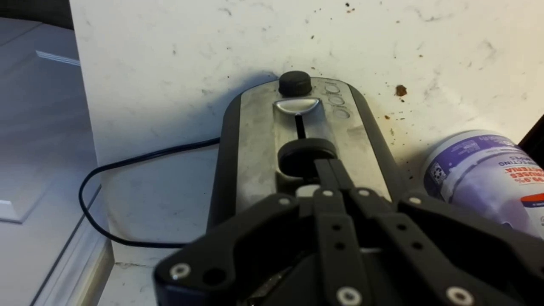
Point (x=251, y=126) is 8.5 centimeters above the countertop.
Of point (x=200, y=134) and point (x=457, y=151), point (x=200, y=134) is lower.
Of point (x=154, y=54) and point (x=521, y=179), point (x=154, y=54) is lower.
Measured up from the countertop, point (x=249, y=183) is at 14.9 centimeters.
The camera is 29.0 centimeters above the countertop.
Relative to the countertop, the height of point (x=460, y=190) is 6.7 centimeters.
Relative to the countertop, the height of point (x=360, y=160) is 13.6 centimeters.
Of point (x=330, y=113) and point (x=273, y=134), point (x=273, y=134) is higher.
